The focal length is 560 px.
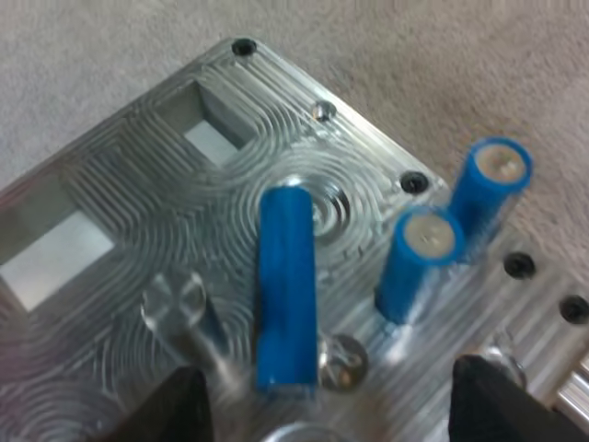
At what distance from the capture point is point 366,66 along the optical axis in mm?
312

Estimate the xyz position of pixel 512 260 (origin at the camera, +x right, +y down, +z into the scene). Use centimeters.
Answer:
(7.1, 1.0, 19.2)

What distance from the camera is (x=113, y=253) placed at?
0.20 m

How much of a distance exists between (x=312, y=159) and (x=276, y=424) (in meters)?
0.10

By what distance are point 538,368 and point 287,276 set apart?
0.08 m

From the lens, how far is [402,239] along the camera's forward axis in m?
0.14

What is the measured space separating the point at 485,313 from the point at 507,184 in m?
0.05

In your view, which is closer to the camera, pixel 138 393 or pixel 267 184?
pixel 138 393

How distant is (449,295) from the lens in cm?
18.6

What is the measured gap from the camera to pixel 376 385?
173 millimetres

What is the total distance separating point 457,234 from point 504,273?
5.4 centimetres

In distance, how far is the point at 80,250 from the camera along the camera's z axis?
0.21 metres

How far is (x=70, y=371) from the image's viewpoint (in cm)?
17.6

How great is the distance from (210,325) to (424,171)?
0.10 meters

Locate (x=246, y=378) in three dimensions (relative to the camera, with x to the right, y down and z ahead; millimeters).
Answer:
(-18, 46, 174)

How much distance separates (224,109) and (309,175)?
0.161 ft

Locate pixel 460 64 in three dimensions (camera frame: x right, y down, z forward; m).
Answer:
(0.086, -0.092, 0.312)

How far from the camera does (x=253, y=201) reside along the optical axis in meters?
0.20

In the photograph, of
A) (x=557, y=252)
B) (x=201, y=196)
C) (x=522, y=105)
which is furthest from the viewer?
(x=522, y=105)

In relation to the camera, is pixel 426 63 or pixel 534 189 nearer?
pixel 534 189

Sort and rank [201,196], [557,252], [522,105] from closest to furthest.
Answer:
[201,196] < [557,252] < [522,105]

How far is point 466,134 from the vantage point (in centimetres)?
28.9
